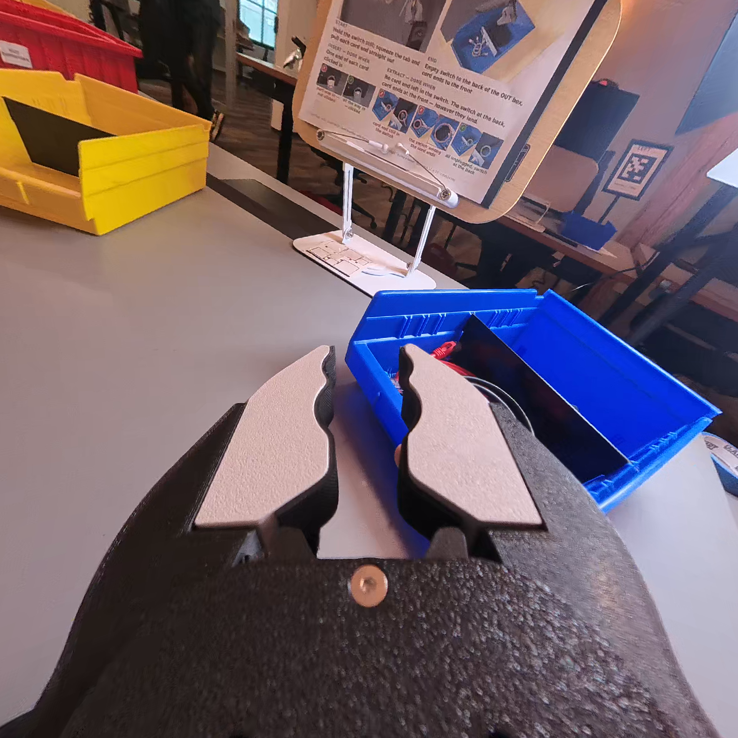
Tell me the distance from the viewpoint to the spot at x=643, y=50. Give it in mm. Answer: 4323
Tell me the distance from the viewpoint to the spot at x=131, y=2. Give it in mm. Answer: 3230
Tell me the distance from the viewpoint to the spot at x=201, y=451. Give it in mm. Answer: 78
